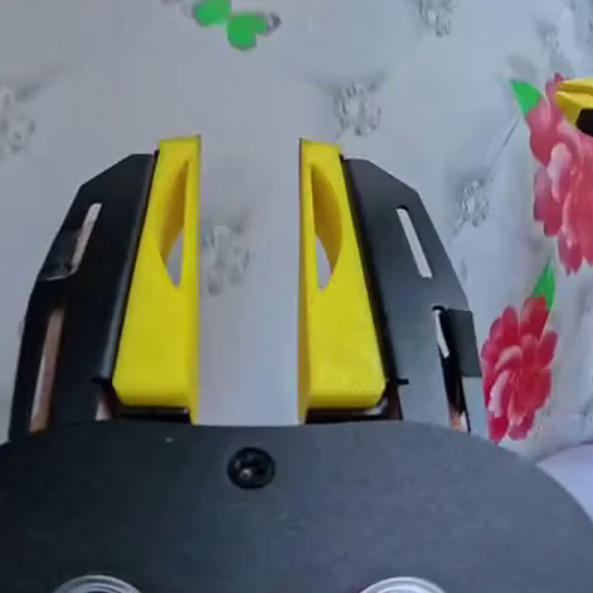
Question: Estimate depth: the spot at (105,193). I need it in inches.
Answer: Approx. 3.6 inches

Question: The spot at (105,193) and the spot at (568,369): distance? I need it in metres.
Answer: Approx. 0.405 metres

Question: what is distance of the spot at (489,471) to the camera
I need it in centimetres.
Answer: Approx. 5.9 centimetres

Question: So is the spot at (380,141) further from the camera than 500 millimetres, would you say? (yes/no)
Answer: No

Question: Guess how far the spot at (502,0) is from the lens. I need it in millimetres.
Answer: Approx. 266 millimetres

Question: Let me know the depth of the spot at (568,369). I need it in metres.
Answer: Approx. 0.353 metres

